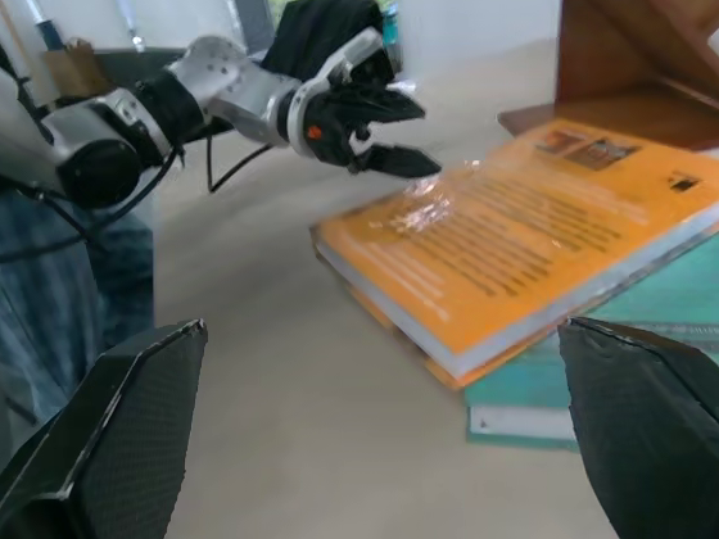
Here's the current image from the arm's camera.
Relative to the camera, the spot at 328,107 sits at a depth of 40.1 centimetres.
The estimated depth of the spot at 144,164 from the camera is 42.1 centimetres.
A string stretched from the spot at 144,164 to the spot at 328,107 would measure 16.3 centimetres.
The direct distance between the spot at 670,245 and the spot at 375,45 works out to 25.9 centimetres.
The spot at 484,345 is at a depth of 25.3 centimetres.
